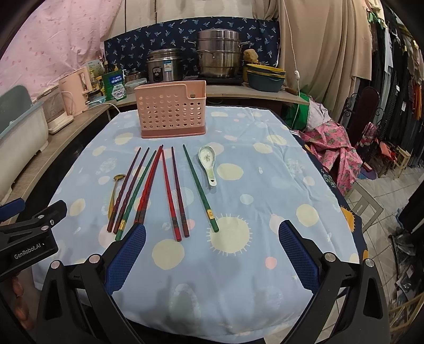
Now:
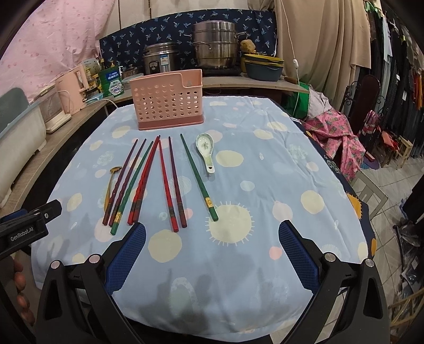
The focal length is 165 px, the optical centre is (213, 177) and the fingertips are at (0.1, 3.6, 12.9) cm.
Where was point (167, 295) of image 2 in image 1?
[167, 300]
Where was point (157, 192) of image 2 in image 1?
[161, 202]
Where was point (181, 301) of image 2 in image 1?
[182, 305]
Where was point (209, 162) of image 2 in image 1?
[211, 175]
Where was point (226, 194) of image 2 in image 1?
[226, 206]
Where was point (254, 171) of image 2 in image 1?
[252, 185]
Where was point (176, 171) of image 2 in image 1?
[179, 182]
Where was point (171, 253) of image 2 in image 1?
[173, 261]
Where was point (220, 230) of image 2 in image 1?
[220, 240]
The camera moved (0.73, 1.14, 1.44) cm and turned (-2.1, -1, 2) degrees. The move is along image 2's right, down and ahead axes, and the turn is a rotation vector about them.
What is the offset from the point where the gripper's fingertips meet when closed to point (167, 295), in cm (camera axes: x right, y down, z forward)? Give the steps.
In image 1: (167, 300)
Lens distortion: too large to triangulate
Depth by eye ≈ 15.0 cm
Right of the camera ≈ -5.3 cm
Down from the camera ≈ 13.7 cm
From the fingertips = (right, down, depth) - fingertips = (-5.3, 13.7, 15.0) - (0.1, 3.6, 12.9) = (-5.4, 10.1, 2.1) cm
Would the fingertips close on that exact spot? no
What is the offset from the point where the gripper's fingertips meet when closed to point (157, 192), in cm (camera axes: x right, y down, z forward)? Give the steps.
In image 1: (161, 202)
Lens distortion: small
With the camera's turn undone = (161, 202) rotated by (2.1, 1, -2) degrees = (165, 197)
Disparity in x = 165 - 157 = 8 px, too small to triangulate
Depth by eye ≈ 25.9 cm
Right of the camera ≈ -9.1 cm
Down from the camera ≈ 2.3 cm
From the fingertips = (right, down, depth) - fingertips = (-9.1, 2.3, 25.9) - (0.1, 3.6, 12.9) = (-9.2, -1.3, 13.0) cm
Would the fingertips close on that exact spot? no
